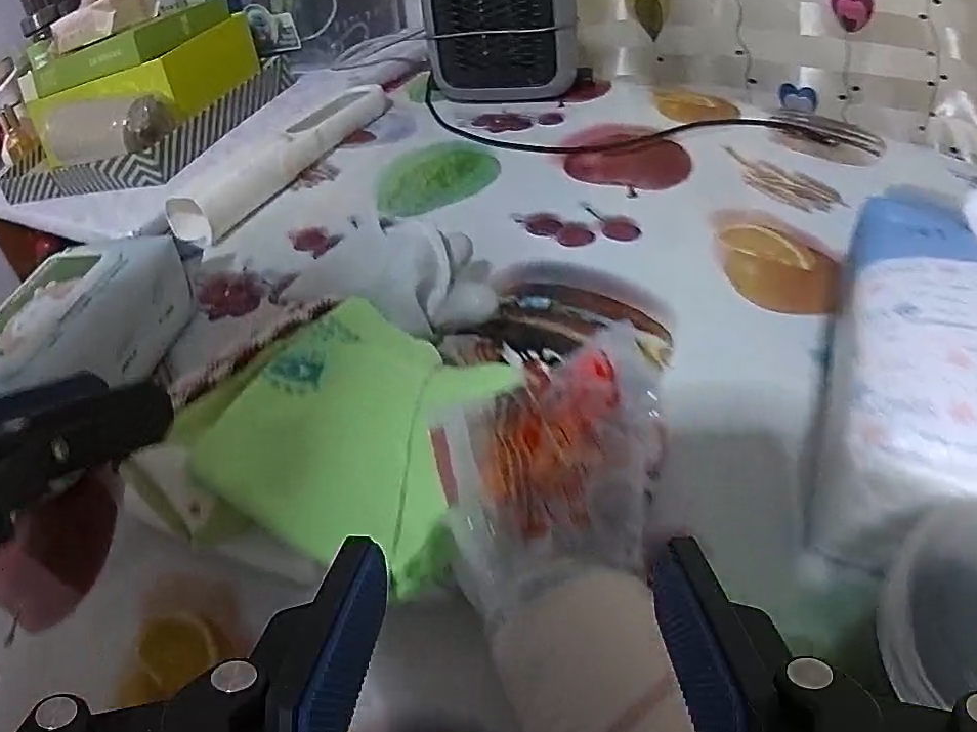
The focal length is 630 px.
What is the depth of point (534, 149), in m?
0.402
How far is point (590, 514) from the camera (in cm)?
15.5
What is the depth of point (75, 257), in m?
0.265
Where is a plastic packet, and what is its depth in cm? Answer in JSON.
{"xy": [544, 472], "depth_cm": 15.4}
